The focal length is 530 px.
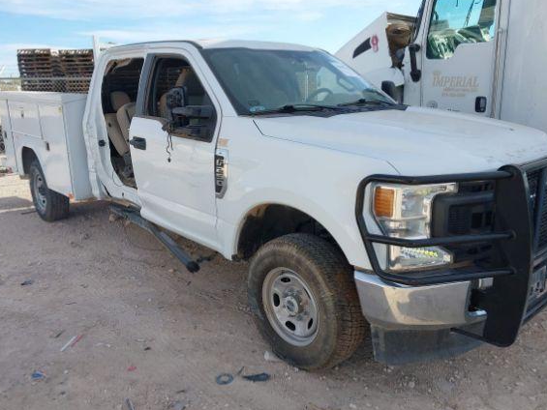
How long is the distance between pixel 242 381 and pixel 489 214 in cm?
181

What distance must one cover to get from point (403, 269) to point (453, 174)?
54 cm

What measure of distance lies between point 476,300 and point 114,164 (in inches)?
160

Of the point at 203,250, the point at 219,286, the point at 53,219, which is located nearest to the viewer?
the point at 219,286

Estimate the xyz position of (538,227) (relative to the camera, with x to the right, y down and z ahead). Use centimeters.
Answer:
(144, 12, 289)

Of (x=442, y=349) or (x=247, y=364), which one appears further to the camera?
(x=247, y=364)

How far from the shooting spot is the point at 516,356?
141 inches

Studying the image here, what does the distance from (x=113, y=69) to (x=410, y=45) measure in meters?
3.82

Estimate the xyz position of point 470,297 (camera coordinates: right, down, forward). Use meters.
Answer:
(1.02, 0.48, 2.75)

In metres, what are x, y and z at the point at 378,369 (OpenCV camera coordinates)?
(0.69, 1.08, 3.48)

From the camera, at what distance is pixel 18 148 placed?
23.3ft

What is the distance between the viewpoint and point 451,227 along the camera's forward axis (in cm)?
271

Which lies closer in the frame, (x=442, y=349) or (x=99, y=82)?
(x=442, y=349)

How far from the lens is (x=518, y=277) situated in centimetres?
269

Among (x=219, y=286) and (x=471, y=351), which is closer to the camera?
(x=471, y=351)

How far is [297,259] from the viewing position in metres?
3.20

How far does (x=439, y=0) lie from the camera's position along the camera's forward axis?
689cm

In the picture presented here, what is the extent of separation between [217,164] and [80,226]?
3.80 meters

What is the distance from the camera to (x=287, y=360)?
11.5 feet

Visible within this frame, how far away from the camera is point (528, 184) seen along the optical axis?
2797 millimetres

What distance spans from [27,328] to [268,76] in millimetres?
2693

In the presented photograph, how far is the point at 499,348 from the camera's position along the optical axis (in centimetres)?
368

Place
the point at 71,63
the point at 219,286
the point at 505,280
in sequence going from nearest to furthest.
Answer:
the point at 505,280
the point at 219,286
the point at 71,63
